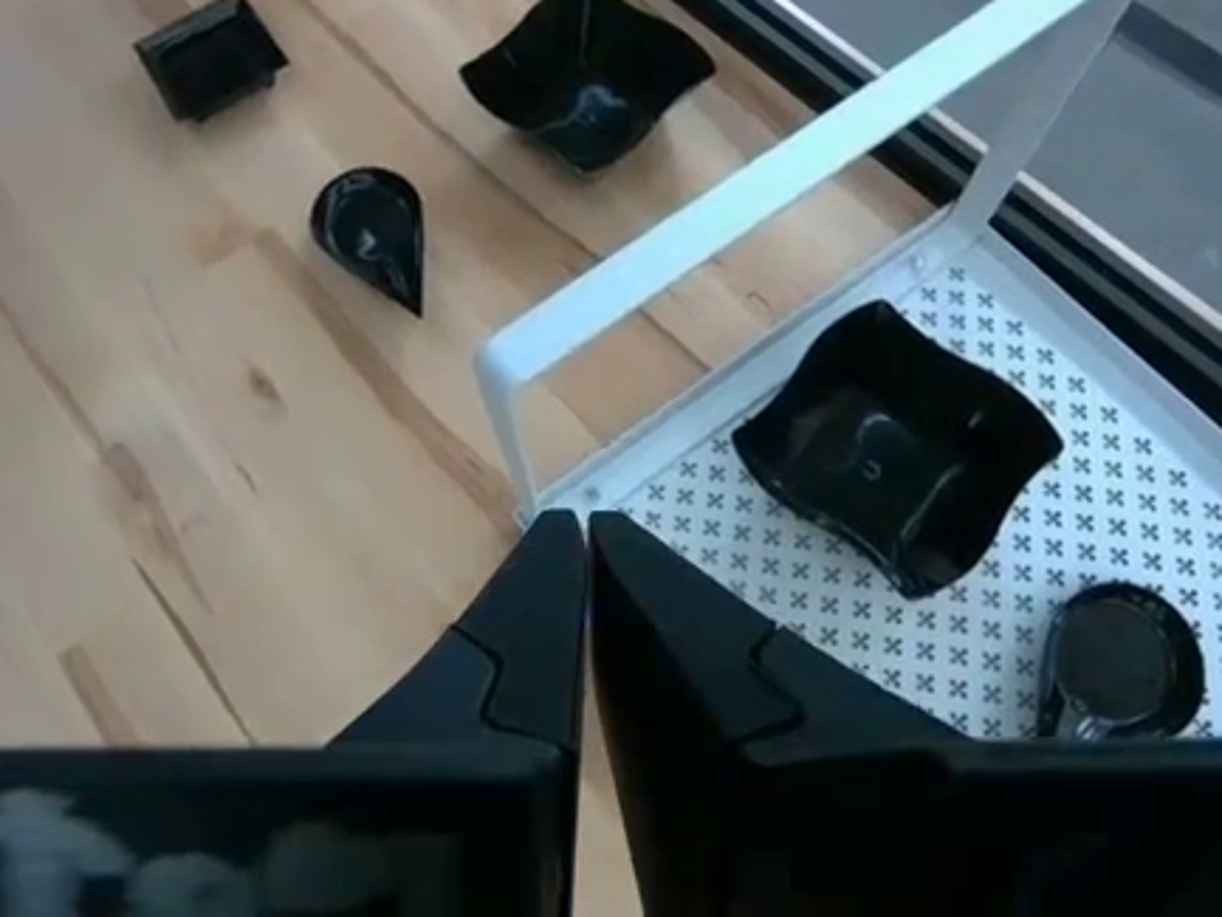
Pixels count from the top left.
width of the wavy square plate? Answer in centimeters. Number only.
8.7

